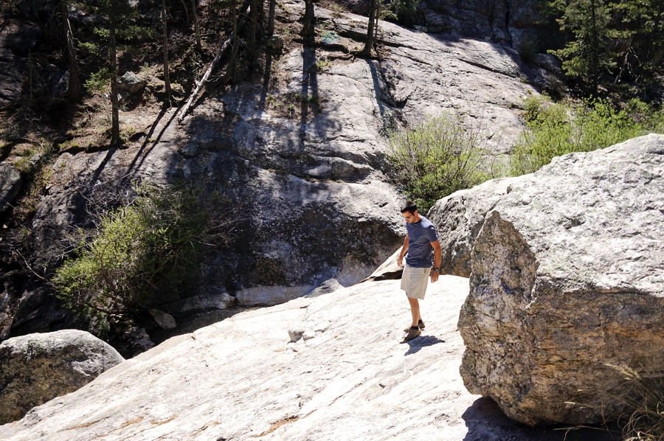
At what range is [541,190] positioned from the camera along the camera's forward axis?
3729 millimetres

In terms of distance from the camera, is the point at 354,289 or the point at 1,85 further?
the point at 1,85

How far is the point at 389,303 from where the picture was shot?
7988 mm

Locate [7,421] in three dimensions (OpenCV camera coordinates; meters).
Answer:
(-6.54, 4.04, 9.34)

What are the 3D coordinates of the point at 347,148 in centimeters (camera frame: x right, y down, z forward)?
(58, -263, 1695)

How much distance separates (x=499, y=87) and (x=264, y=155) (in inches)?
500

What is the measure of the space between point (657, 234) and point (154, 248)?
11718mm

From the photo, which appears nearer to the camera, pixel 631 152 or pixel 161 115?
pixel 631 152

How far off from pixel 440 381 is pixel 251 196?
38.0 ft

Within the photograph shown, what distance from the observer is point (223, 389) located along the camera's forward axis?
6453 mm

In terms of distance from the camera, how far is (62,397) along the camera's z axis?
8.02 meters

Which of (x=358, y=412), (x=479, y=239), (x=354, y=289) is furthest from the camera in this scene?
(x=354, y=289)

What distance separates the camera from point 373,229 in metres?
14.7

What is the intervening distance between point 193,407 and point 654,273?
5.44m

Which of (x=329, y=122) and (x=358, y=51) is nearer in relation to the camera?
(x=329, y=122)

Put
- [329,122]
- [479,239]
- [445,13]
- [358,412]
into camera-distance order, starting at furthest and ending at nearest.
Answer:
1. [445,13]
2. [329,122]
3. [358,412]
4. [479,239]

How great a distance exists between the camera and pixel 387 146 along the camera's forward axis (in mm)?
17562

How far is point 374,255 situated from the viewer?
14422mm

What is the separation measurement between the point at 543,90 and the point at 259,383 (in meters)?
22.8

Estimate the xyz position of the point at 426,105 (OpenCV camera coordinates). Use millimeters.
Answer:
(4133, -5034, 20234)

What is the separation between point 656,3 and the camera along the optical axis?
23.4 metres

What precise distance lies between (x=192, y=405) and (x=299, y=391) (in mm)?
1658

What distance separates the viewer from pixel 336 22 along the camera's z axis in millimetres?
23359
